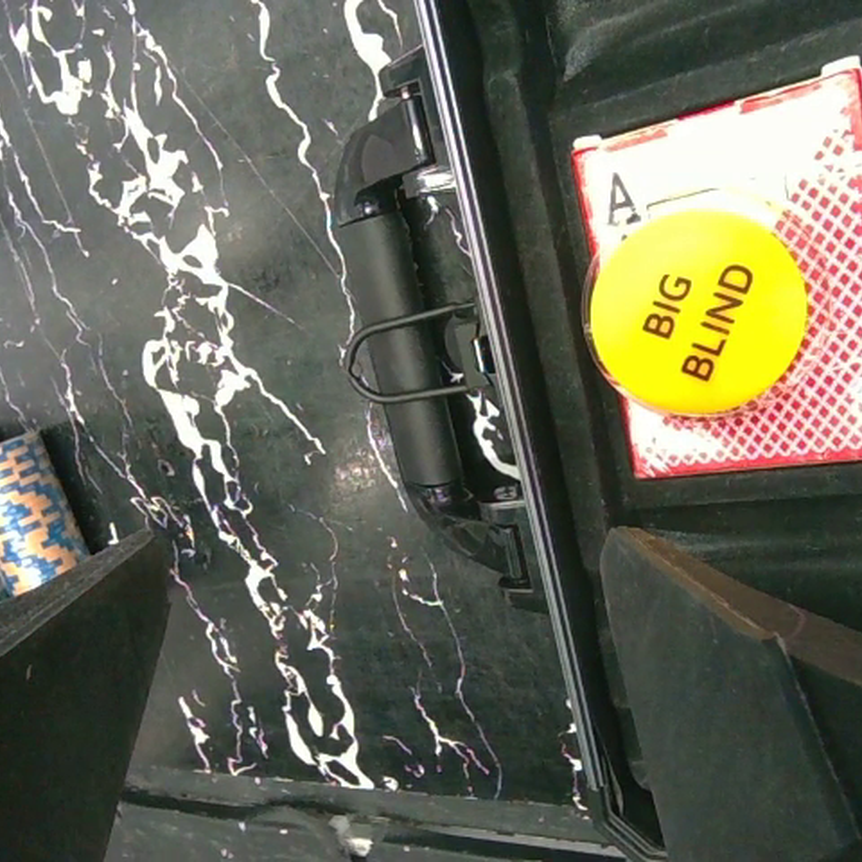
Tell me if the yellow button at pixel <699, 295> is further right than the fingers. -> Yes.
From this vantage point, how far off is the yellow button at pixel <699, 295>, in inches? Answer in a sentence. -> I'd say 7.1 inches.
